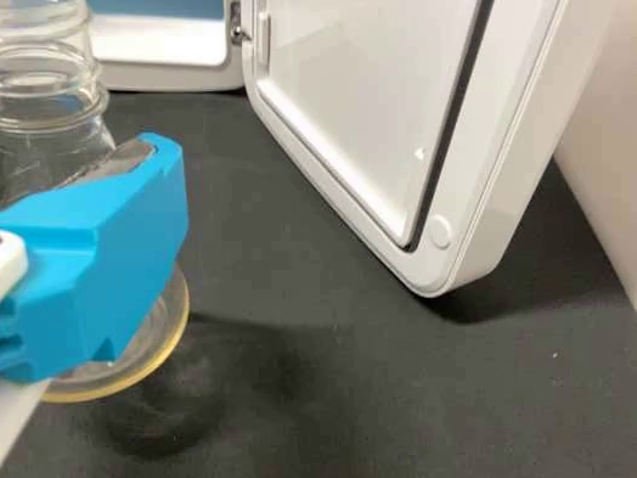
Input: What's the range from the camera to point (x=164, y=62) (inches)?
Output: 17.5in.
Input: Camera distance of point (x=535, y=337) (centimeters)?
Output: 27.7cm.
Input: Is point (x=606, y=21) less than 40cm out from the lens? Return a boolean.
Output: True
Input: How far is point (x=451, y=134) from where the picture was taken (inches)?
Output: 9.2in.
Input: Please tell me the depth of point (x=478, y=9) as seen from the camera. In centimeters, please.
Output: 20.6cm.
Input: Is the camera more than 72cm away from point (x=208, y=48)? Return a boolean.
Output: False
